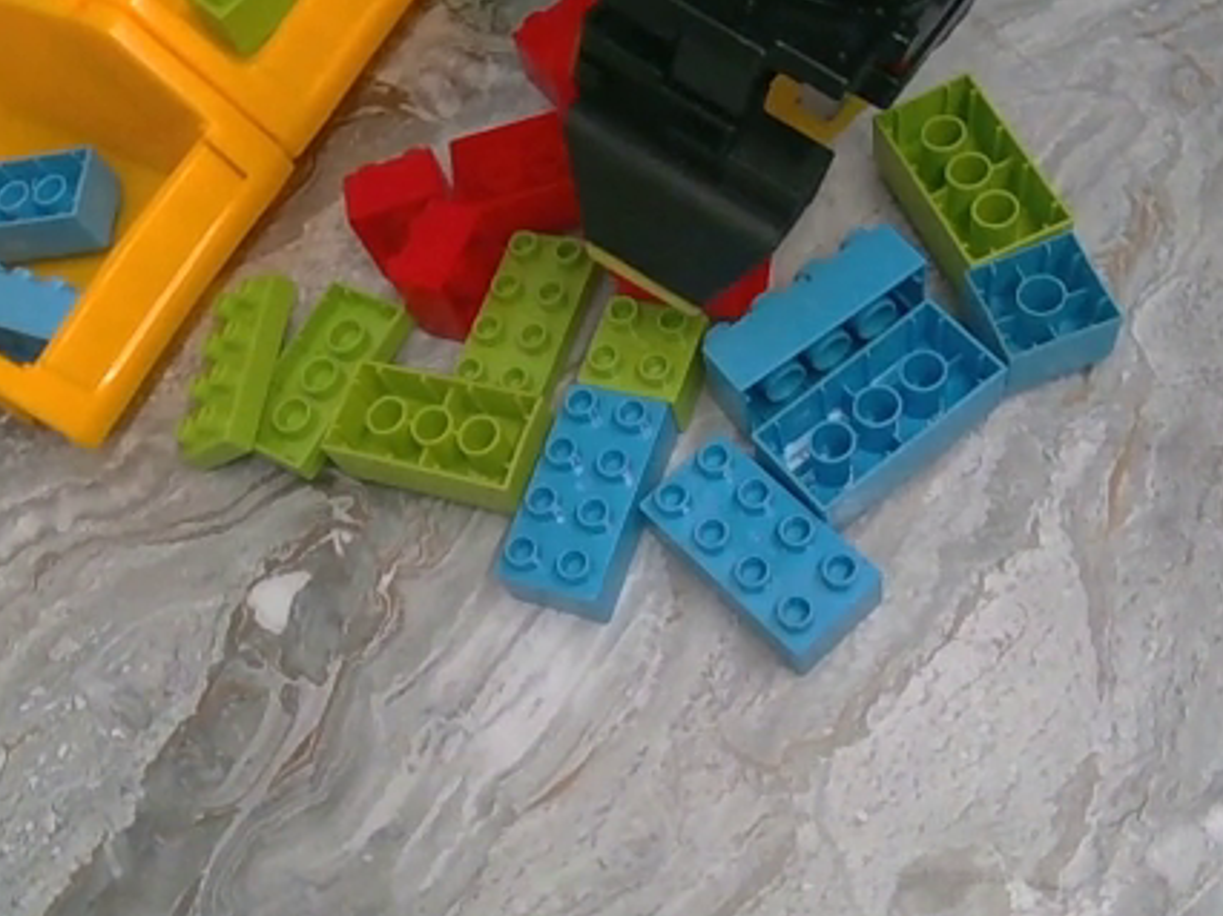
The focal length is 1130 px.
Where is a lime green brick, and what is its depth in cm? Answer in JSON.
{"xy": [351, 328], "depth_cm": 37.4}
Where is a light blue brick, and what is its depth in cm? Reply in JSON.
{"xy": [796, 584], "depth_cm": 29.8}
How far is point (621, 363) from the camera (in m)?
0.336
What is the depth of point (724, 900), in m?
0.292
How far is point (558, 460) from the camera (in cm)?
32.2
